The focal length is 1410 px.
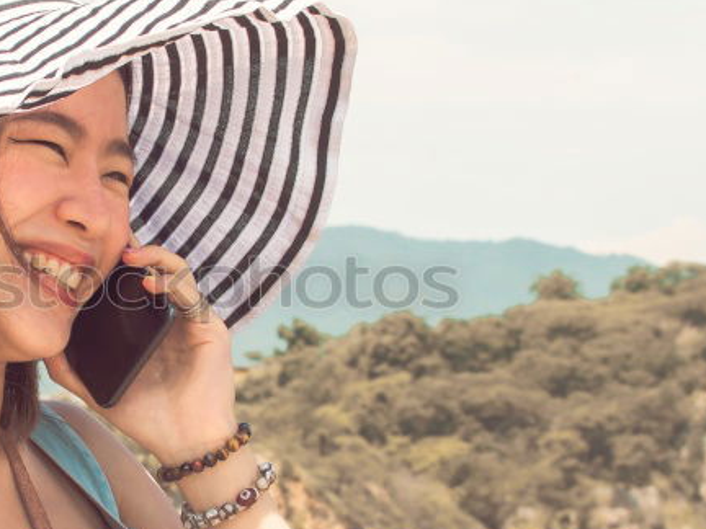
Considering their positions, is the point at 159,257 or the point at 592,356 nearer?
the point at 159,257

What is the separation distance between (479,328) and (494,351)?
3.28ft

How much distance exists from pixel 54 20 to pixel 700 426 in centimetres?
4982

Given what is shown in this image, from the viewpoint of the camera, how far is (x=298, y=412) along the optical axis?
41.1m

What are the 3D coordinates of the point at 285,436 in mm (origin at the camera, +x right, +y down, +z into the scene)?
(-1666, 4237, 34575)

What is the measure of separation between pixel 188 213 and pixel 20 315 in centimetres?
52

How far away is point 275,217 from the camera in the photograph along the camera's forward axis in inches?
80.6

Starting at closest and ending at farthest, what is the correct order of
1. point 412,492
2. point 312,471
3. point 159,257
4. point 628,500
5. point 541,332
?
point 159,257
point 312,471
point 412,492
point 628,500
point 541,332

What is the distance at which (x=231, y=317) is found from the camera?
6.65 feet

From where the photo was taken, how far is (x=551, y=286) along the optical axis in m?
63.5

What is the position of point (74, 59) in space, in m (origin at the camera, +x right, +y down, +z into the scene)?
(-0.29, -0.21, 1.44)

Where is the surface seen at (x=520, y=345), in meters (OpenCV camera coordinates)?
(6.20, 3.03, 53.76)

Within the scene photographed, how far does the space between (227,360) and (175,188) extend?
344 millimetres

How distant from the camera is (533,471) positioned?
41.9 meters

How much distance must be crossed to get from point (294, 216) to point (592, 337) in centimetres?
5312

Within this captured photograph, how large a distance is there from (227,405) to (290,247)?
330mm

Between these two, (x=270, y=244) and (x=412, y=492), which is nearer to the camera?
(x=270, y=244)

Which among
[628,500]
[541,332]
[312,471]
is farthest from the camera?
[541,332]

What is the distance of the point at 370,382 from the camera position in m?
48.1

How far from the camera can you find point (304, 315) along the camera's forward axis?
5324cm

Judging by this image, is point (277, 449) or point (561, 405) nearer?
point (277, 449)

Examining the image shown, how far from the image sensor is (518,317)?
5575 cm

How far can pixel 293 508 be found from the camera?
23.6 m
